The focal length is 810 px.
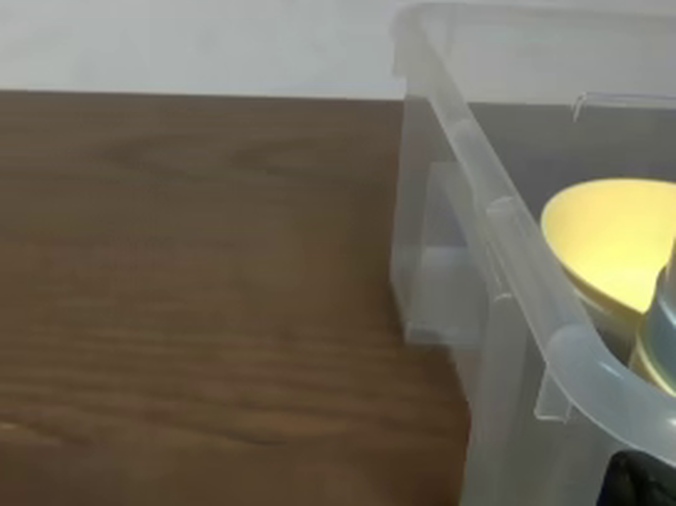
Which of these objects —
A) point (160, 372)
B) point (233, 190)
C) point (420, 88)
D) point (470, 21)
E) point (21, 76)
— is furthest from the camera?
point (21, 76)

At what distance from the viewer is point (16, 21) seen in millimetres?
538

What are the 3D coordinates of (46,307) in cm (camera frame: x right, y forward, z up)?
(-14.1, 37.5, -2.7)

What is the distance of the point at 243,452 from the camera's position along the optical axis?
322 millimetres

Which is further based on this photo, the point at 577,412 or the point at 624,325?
the point at 624,325

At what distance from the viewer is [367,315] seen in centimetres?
40.6

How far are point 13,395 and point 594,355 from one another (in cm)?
24.0

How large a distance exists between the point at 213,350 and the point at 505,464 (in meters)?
0.157

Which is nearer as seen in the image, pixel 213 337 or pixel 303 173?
pixel 213 337

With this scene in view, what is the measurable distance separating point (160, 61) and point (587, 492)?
45.7 centimetres

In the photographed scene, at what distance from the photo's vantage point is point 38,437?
309mm

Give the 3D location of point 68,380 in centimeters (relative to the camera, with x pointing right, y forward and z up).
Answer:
(-11.6, 33.8, -5.5)

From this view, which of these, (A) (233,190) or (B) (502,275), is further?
(A) (233,190)

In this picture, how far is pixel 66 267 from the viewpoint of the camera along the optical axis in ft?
1.323

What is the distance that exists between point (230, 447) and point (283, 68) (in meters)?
0.345

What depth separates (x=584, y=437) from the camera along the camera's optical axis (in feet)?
0.664

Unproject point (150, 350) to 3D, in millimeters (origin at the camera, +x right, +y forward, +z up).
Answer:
(-85, 361, -44)

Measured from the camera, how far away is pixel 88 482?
0.297 meters

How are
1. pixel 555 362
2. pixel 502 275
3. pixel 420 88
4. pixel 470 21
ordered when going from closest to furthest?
pixel 555 362 → pixel 502 275 → pixel 420 88 → pixel 470 21

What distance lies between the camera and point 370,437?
0.340m

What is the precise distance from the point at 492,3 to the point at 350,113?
125 millimetres

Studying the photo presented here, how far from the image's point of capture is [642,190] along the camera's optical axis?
0.398m

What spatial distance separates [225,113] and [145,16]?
89mm
